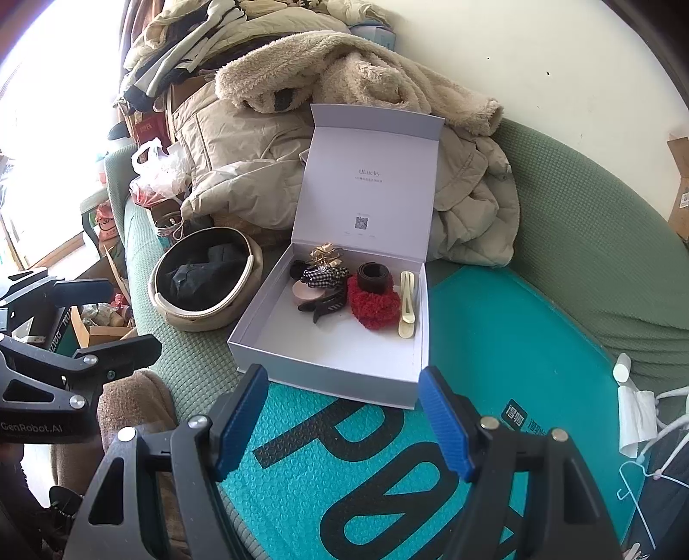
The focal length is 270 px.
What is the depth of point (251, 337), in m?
0.34
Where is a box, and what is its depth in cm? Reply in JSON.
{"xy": [367, 195], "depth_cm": 41.2}
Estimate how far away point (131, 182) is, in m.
0.44
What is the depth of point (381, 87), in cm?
33.1
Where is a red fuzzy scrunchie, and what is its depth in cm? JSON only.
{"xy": [377, 312], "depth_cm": 34.8}
